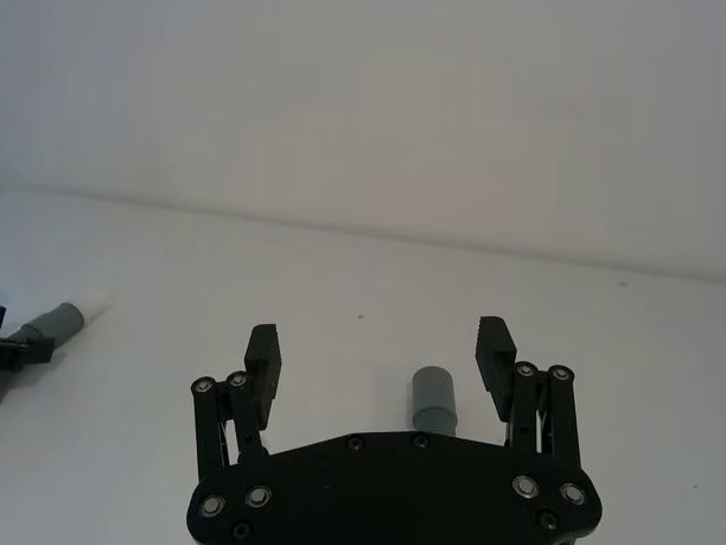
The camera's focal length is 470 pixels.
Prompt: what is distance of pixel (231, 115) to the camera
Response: 520 mm.

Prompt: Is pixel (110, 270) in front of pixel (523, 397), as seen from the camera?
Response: No.

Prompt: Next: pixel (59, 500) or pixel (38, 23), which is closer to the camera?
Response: Pixel (59, 500).

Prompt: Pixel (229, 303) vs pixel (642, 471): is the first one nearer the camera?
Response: No.

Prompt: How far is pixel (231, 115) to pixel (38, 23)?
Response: 245 mm.

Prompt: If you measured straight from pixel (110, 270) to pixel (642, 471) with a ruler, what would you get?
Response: 479 mm.

